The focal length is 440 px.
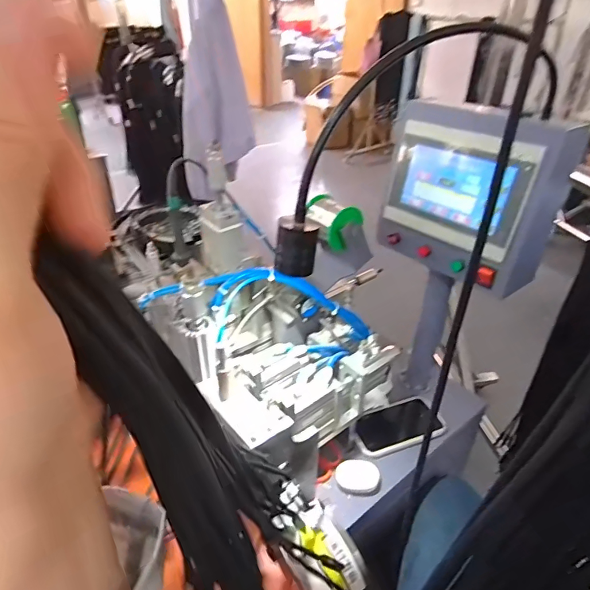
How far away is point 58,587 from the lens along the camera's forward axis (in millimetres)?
121

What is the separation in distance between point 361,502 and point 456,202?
443 mm

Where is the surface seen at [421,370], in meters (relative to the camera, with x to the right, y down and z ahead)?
(0.239, 0.142, 0.822)

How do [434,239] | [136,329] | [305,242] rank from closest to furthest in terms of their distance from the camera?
[305,242] < [136,329] < [434,239]

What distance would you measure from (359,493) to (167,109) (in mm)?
1970

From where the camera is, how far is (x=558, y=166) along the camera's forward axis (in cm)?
50.4

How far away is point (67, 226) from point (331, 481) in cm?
62.0

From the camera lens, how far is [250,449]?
44.3 cm

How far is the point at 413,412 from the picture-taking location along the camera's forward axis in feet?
2.737

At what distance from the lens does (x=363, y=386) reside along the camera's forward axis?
0.620 meters

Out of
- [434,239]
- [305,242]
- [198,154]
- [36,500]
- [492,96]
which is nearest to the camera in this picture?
[36,500]

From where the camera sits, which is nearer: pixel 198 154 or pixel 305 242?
pixel 305 242

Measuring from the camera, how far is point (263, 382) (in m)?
0.601

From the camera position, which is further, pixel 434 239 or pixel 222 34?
pixel 222 34

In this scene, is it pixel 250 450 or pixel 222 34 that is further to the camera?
pixel 222 34

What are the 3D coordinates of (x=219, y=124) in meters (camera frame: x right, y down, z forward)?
(-0.295, -0.671, 1.730)

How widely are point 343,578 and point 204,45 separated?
1691mm

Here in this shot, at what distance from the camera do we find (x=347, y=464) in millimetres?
649

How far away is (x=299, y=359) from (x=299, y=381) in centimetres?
5.3

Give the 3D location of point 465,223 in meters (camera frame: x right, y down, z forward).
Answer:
(0.233, -0.098, 0.598)

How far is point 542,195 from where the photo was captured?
525 mm

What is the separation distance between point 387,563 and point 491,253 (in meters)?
0.552

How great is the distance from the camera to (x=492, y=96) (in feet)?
3.528
